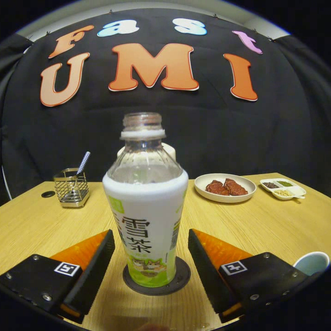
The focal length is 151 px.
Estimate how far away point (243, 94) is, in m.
0.482
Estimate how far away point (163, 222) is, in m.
0.092
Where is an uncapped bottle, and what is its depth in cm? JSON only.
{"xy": [146, 202], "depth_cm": 8.3}
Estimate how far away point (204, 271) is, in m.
0.088
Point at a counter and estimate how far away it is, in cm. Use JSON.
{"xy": [268, 225], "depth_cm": 22.9}
